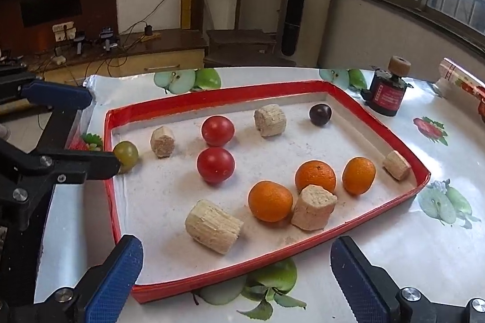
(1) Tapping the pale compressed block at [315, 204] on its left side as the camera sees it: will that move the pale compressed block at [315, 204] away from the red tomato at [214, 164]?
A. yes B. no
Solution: A
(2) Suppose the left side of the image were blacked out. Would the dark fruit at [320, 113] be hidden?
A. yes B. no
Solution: B
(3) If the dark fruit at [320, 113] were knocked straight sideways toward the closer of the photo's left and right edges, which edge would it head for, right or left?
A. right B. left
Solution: A
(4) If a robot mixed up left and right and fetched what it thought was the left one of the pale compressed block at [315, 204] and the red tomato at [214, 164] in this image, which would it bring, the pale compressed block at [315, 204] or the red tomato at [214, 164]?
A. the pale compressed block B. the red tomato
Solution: A
